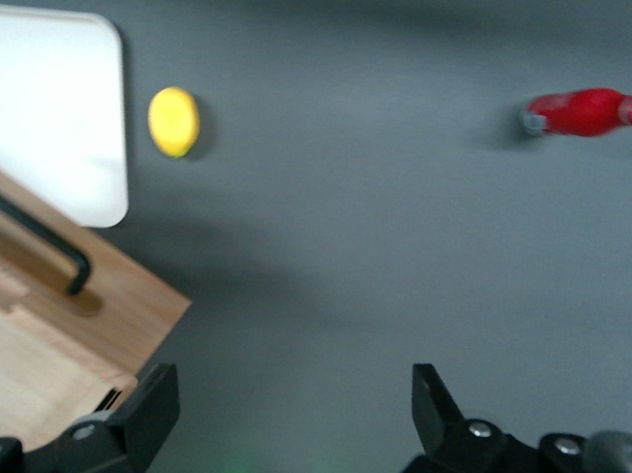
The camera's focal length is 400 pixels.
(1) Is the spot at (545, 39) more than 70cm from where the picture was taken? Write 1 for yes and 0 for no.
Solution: 0
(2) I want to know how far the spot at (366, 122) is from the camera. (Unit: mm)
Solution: 529
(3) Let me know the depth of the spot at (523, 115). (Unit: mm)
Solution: 523
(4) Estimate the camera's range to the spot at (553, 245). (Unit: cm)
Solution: 57.8
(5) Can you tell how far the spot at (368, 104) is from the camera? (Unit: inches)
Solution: 20.6
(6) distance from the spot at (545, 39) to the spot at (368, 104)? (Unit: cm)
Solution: 23.9
